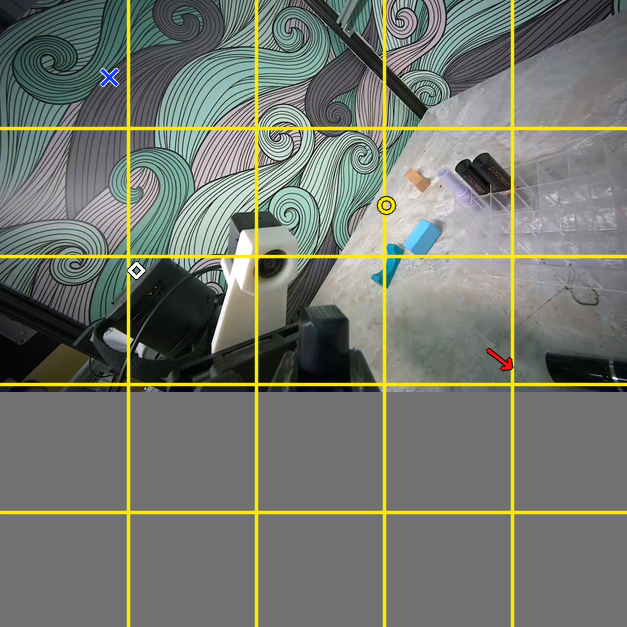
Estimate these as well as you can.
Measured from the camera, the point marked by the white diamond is 56.5 cm away.
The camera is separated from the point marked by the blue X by 52.6 cm.
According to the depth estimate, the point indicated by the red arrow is 20.6 cm from the camera.
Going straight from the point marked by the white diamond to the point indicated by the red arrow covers 70.5 cm.
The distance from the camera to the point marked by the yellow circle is 52.8 cm.
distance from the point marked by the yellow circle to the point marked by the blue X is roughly 69.1 cm
